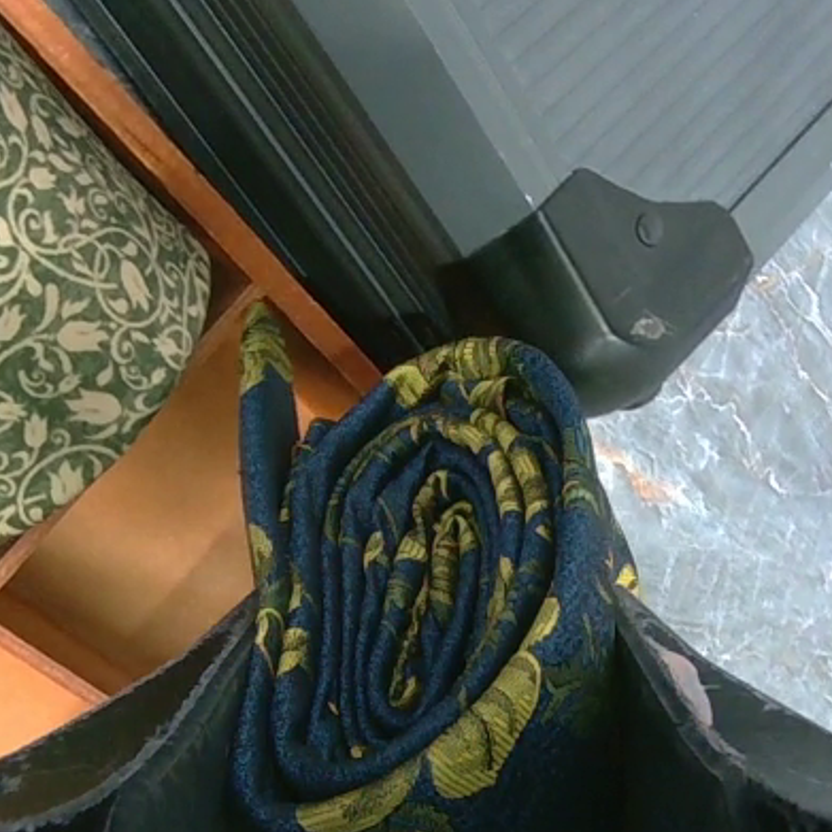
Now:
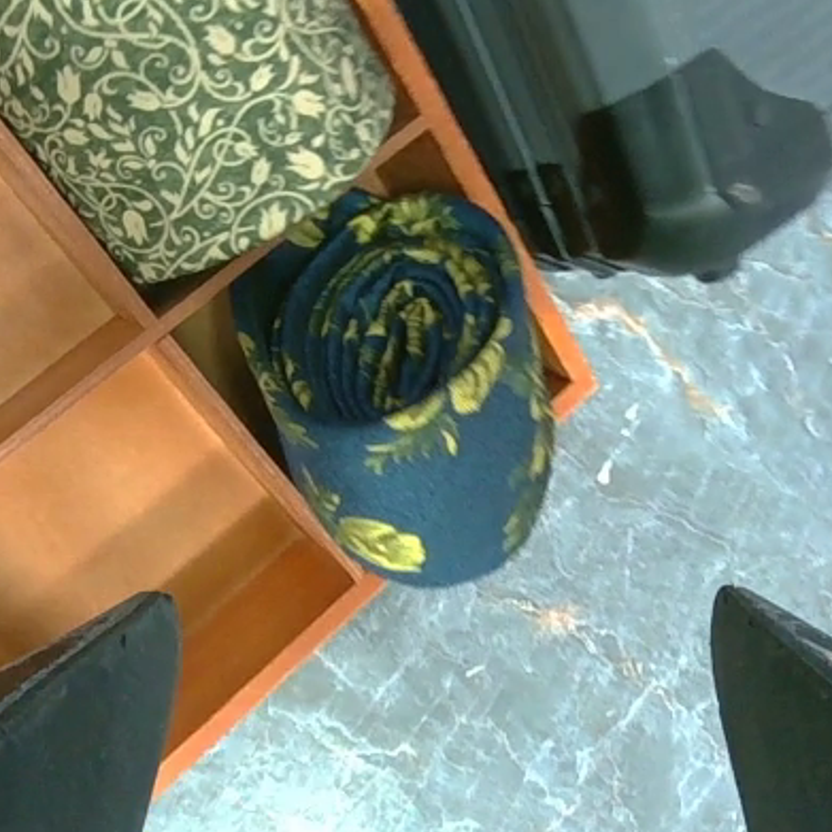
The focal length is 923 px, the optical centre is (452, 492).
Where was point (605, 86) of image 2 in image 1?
[456, 238]
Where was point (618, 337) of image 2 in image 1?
hidden
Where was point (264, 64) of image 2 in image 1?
[10, 307]
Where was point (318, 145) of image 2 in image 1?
[106, 382]
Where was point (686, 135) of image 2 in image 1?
[565, 277]
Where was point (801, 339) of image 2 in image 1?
[749, 395]
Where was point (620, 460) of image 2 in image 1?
hidden
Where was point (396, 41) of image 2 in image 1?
[205, 204]
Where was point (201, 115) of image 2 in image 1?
out of view
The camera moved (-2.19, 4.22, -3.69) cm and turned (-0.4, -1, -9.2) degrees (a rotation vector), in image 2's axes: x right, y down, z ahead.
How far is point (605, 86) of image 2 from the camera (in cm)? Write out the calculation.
In image 1: (456, 238)
Lens distortion: small
With the camera's turn undone = (456, 238) rotated by (0.4, 1, 9.2) degrees = (513, 236)
Disparity in y = 236 − 86 = 150 px
Pixels from centre = 236 − 492 = -256 px
Depth = (focal length × move down − pixels from centre × move ahead) / disparity = (923 × 4.22 − (-256) × (-3.69)) / 150 = (3895.06 − 944.64) / 150 = 2950.42 / 150 = 19.7 cm
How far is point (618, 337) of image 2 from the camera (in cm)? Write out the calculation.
In image 1: hidden, so can't triangulate
Depth ≈ 32.7 cm
